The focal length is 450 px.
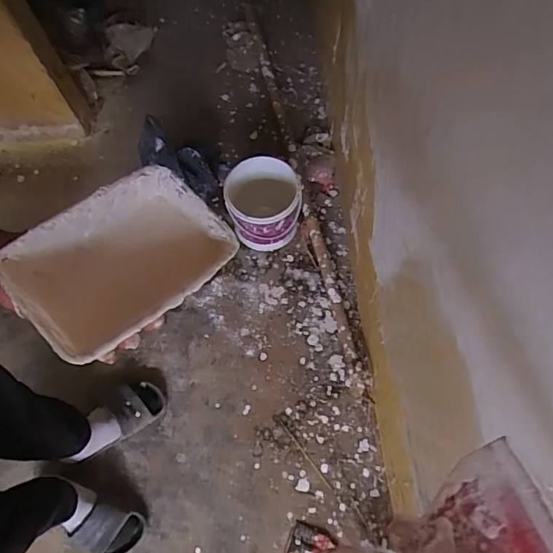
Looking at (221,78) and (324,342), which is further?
(221,78)

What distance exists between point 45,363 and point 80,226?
871 mm

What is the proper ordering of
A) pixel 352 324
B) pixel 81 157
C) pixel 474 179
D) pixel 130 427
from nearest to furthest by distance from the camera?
pixel 474 179 → pixel 130 427 → pixel 352 324 → pixel 81 157

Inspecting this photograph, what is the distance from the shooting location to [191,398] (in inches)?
42.67

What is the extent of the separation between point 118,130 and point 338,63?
67.9 cm

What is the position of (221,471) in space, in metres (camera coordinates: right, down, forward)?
(-0.123, 0.430, 1.032)

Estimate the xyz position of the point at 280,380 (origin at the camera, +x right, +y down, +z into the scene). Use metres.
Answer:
(0.010, 0.244, 1.094)

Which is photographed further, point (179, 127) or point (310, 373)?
point (179, 127)

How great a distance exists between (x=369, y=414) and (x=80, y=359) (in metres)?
0.85

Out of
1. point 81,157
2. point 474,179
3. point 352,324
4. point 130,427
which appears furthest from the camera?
point 81,157

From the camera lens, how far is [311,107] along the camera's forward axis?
53.35 inches

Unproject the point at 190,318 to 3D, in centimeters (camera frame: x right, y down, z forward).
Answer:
(-22.0, 10.5, 115.5)

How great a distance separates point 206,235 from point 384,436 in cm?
79.9

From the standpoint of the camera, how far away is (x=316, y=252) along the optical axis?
1.17 metres

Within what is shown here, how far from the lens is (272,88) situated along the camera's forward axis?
1.32 meters

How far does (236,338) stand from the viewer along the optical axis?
112.7 centimetres

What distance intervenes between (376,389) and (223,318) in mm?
402

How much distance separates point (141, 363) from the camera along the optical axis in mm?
1110

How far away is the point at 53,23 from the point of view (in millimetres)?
1265

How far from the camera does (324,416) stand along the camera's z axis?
1.06 meters

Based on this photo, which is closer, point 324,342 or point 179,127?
point 324,342

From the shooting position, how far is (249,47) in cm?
135.1

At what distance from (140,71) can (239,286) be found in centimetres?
77.0
